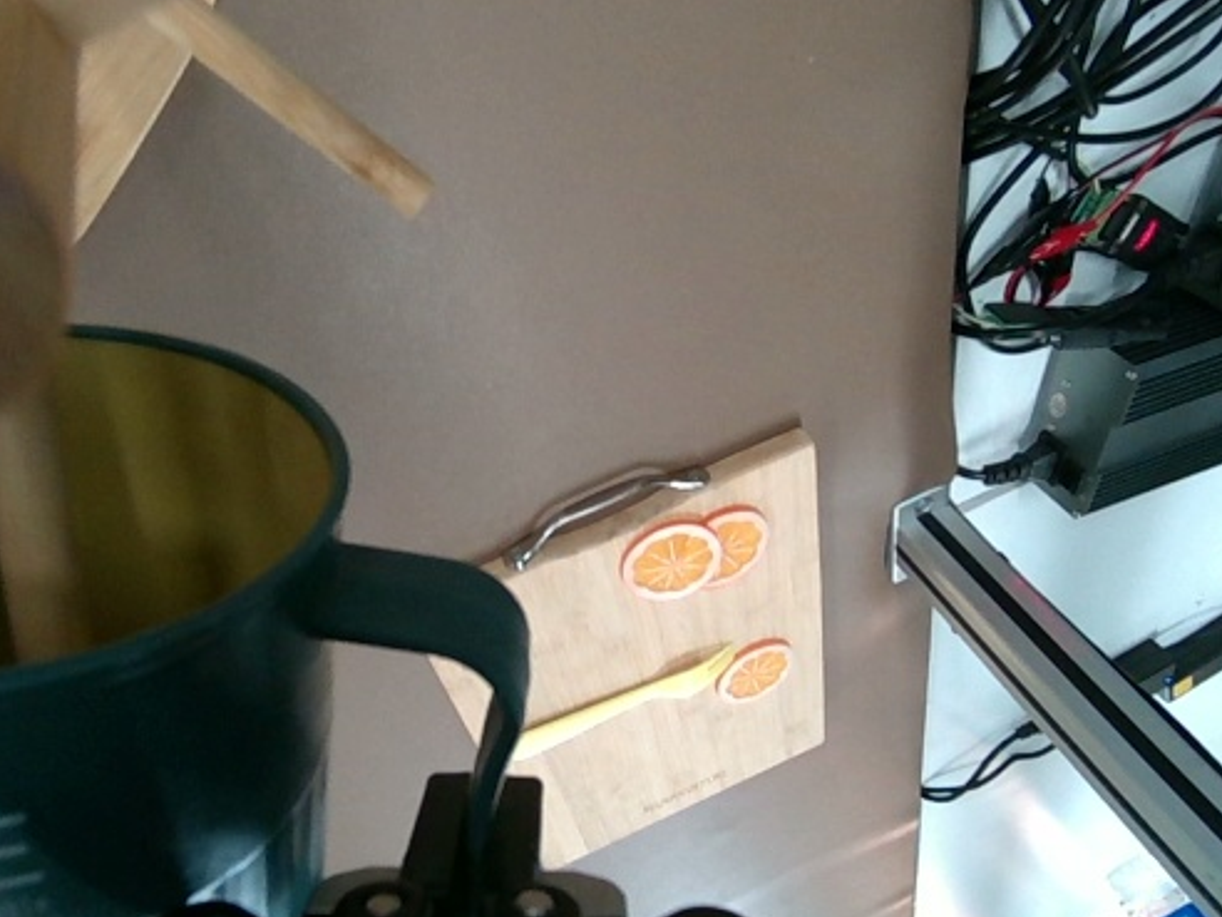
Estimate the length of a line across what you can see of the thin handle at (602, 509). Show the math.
Physical span ~ 11.3 cm
Endpoints: (504, 555), (696, 467)
Apparent span = sqrt((696 - 504)**2 + (555 - 467)**2) = 211 px
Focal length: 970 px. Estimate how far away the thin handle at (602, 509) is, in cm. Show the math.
Depth = focal length * physical span / apparent span = 970 * 11.3 / 211 = 51.9 cm
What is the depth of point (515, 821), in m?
0.144
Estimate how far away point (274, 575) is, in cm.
10.9
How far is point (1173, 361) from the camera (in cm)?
53.4
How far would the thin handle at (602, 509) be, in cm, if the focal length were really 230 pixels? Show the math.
Depth = focal length * physical span / apparent span = 230 * 11.3 / 211 = 12.3 cm
